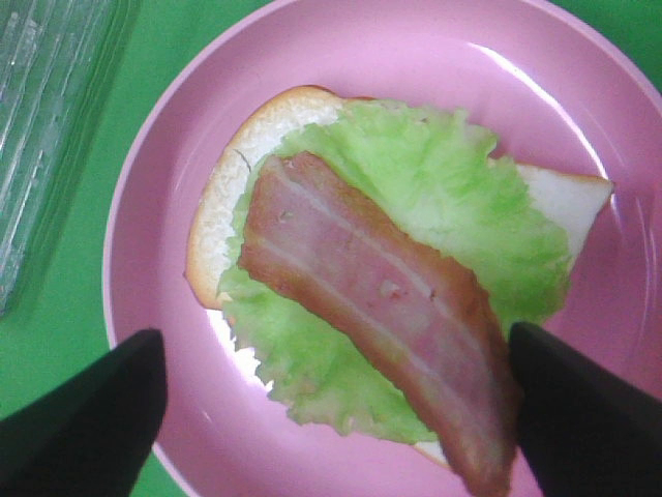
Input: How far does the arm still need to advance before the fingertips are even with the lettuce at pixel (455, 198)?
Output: 2.8in
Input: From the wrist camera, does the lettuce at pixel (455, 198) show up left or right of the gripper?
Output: right
